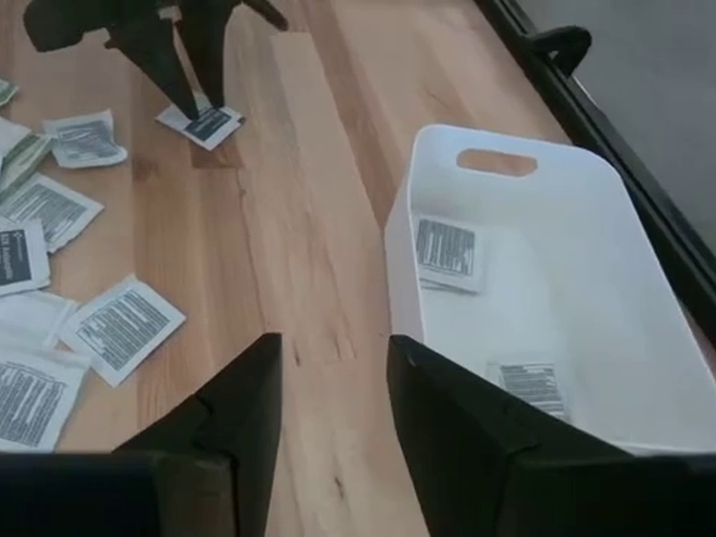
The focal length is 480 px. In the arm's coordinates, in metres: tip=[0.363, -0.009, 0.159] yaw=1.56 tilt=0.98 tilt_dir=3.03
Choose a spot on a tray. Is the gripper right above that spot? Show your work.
Tray: at (648, 299)
Going straight down, the gripper lands at: (263, 494)
Gap right in the picture: about 0.209 m
Gap up in the picture: about 0.097 m
Picture right, in the arm's axes = (cos(yaw), sin(yaw)) = (cos(1.56), sin(1.56)) = (0.011, 1.000)
Picture up, in the arm's axes = (-sin(yaw), cos(yaw)) = (-1.000, 0.011)
Move = gap right * picture right + gap up * picture up = 0.209 * (0.011, 1.000) + 0.097 * (-1.000, 0.011) = (-0.095, 0.210) m
Goal = tip + move = (0.363, -0.009) + (-0.095, 0.210) = (0.268, 0.201) m
Distance to move = sqrt((-0.095)^2 + 0.210^2) = 0.230 m
Lined up (within 0.02 m)? 0.230 >= 0.02, so no
